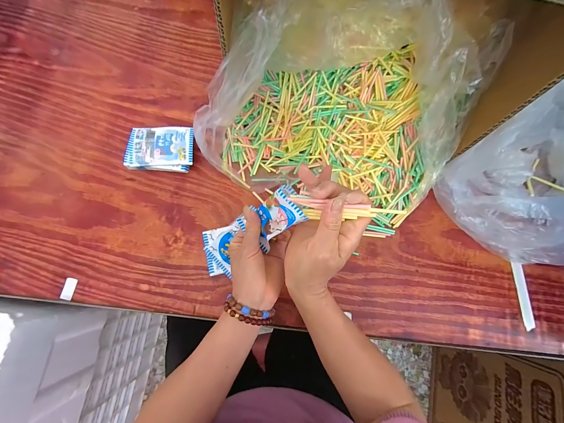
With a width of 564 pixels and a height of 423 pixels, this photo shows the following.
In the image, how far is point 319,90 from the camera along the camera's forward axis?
420 millimetres

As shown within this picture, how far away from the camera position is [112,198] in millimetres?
424

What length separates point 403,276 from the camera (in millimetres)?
409

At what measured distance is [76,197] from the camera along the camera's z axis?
1.377ft

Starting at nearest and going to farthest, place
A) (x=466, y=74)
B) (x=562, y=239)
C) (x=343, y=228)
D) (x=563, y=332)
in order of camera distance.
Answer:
1. (x=343, y=228)
2. (x=466, y=74)
3. (x=562, y=239)
4. (x=563, y=332)

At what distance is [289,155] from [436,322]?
1.171ft

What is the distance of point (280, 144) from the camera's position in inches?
17.01

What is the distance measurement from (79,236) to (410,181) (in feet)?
1.811

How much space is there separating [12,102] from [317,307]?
0.642 metres

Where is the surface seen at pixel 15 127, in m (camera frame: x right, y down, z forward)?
(-0.480, -0.151, 0.447)

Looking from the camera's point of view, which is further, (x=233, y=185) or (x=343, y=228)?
(x=233, y=185)

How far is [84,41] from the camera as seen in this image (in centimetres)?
48.8

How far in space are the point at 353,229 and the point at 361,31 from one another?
29.3 centimetres

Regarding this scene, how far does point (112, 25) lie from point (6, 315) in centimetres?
54.5

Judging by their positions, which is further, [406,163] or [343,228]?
[406,163]

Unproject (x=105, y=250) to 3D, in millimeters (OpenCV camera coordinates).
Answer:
(-287, 63, 403)

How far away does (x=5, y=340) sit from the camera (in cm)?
35.0

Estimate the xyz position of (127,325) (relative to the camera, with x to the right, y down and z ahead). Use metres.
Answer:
(-0.461, 0.341, 0.741)

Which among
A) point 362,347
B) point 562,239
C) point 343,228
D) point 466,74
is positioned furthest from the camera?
point 562,239

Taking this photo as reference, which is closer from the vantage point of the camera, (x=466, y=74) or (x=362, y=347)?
(x=362, y=347)

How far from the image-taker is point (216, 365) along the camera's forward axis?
0.930 feet

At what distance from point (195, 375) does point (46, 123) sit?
19.79 inches

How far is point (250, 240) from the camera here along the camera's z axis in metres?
0.313
